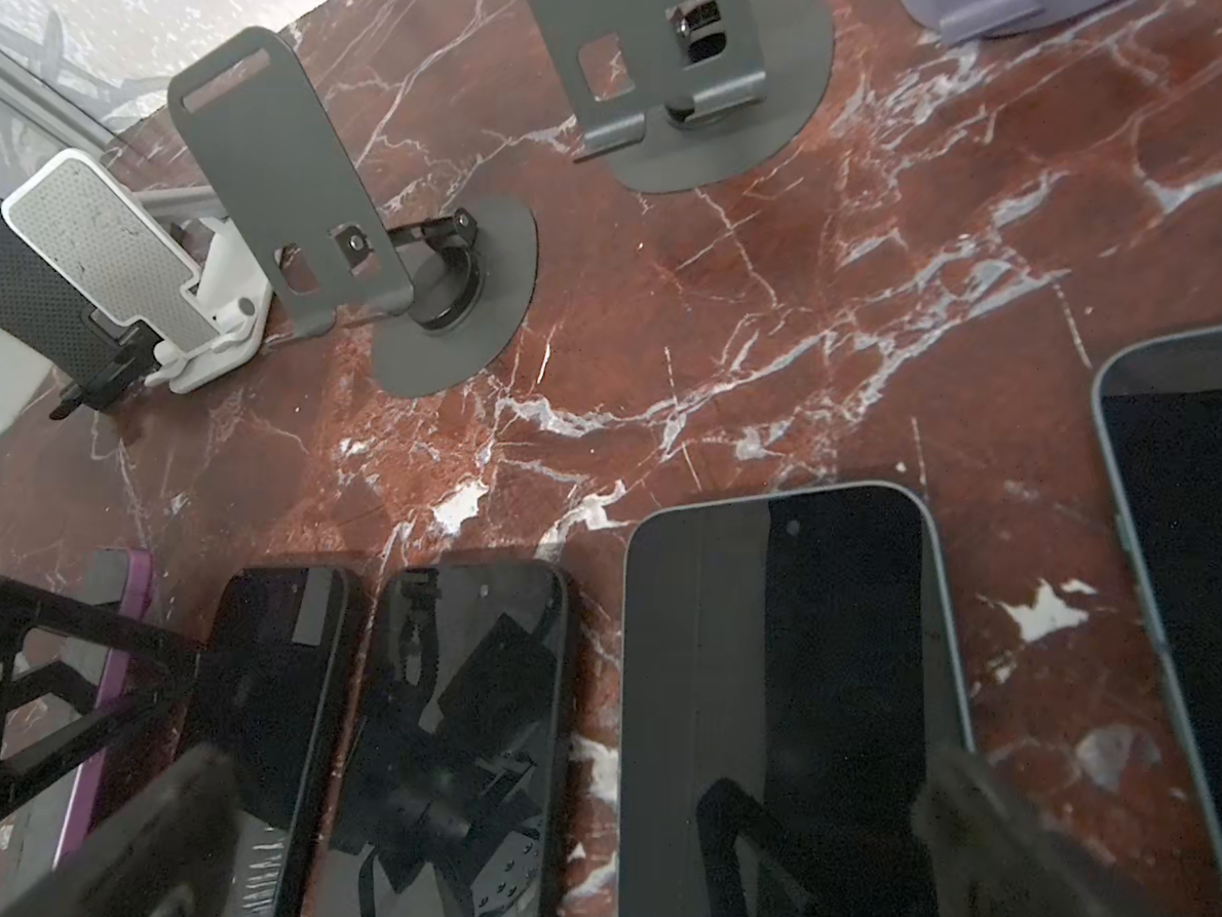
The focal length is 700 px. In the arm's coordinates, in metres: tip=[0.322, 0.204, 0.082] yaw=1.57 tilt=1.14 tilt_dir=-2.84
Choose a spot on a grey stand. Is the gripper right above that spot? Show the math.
Grey stand: pixel (249, 112)
Going straight down, the gripper lands at: (735, 809)
Offset right in the image ≈ -0.088 m
Offset up in the image ≈ 0.167 m
Image right, in the arm's axes = (cos(yaw), sin(yaw)) = (cos(1.57), sin(1.57)) = (0.001, 1.000)
Image up, in the arm's axes = (-sin(yaw), cos(yaw)) = (-1.000, 0.001)
Move = offset right × image right + offset up × image up = -0.088 × (0.001, 1.000) + 0.167 × (-1.000, 0.001) = (-0.167, -0.088) m
New position = tip + move = (0.322, 0.204) + (-0.167, -0.088) = (0.155, 0.116) m
Distance to move = √((-0.167)² + (-0.088)²) = 0.189 m
Lined up (within 0.02 m)? 0.189 ≥ 0.02, so no
